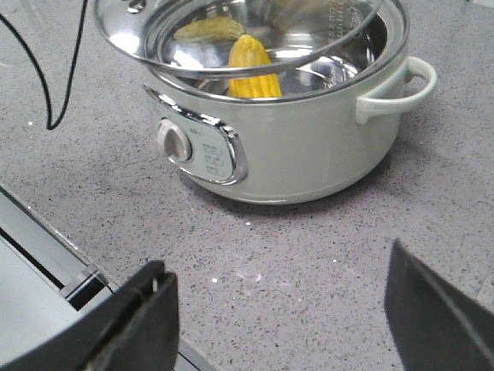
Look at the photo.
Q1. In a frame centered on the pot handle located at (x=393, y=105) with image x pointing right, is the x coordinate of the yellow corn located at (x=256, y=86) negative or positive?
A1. negative

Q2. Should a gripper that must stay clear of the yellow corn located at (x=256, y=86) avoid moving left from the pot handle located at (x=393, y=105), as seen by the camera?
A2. yes

